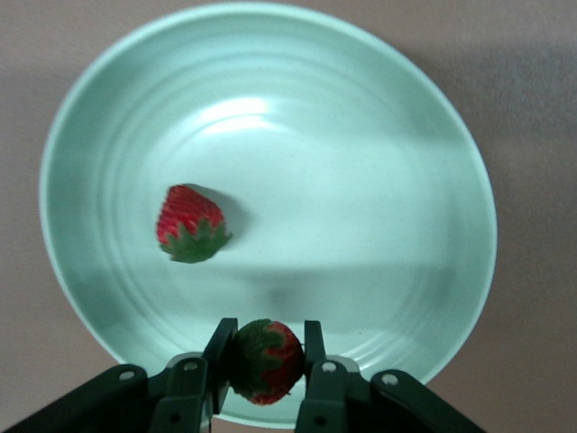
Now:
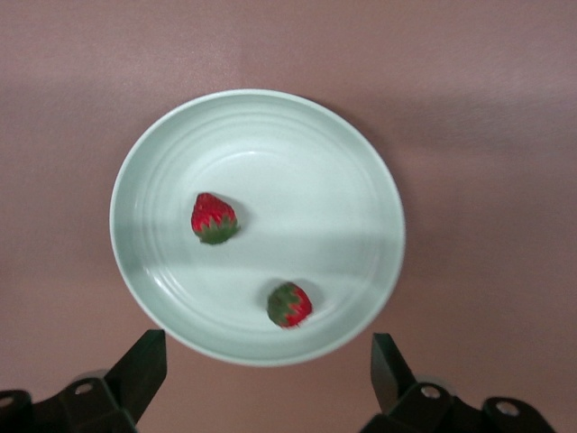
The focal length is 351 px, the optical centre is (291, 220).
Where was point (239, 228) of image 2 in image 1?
[230, 236]
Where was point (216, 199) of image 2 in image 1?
[194, 195]
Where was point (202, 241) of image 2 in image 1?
[173, 258]
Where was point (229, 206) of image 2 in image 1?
[213, 204]
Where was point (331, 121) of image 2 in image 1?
[370, 55]
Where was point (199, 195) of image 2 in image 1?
[171, 189]
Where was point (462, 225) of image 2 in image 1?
out of view
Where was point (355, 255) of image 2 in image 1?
[409, 276]
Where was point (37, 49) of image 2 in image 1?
out of view
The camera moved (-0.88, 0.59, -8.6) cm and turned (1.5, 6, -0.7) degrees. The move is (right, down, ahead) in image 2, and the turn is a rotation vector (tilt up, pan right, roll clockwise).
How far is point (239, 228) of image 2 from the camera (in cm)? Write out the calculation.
Same point in image 1: (230, 236)
Lens distortion: small
Corrected for the turn = (230, 236) rotated by (-1.5, -6, 0.7) degrees = (191, 245)
Shift in x = 191 - 239 = -48 px
Pixels from centre = 191 - 291 = -100 px
Depth = (focal length × move right - pixels from centre × move ahead) / shift = (351 × (-0.88) - (-100) × (-8.6)) / (-48) = (-308.88 - 860) / (-48) = -1168.88 / (-48) = 24.4 cm
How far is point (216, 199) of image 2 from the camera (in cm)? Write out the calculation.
Same point in image 1: (194, 195)
Lens distortion: small
Corrected for the turn = (194, 195) rotated by (-1.5, -6, 0.7) degrees = (154, 202)
Shift in x = 154 - 216 = -62 px
Pixels from centre = 154 - 291 = -137 px
Depth = (focal length × move right - pixels from centre × move ahead) / shift = (351 × (-0.88) - (-137) × (-8.6)) / (-62) = (-308.88 - 1178.2) / (-62) = -1487.08 / (-62) = 24.0 cm
